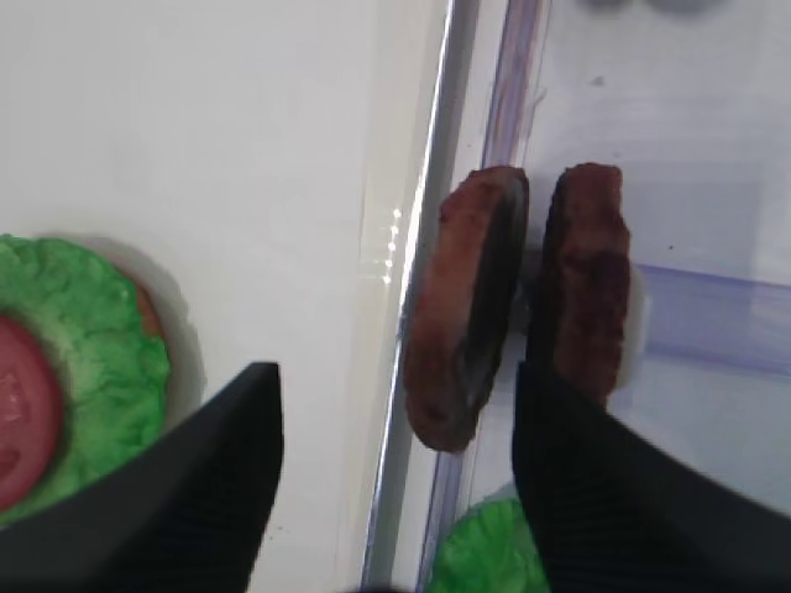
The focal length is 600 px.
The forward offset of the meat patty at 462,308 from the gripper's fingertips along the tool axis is 3.3 centimeters.
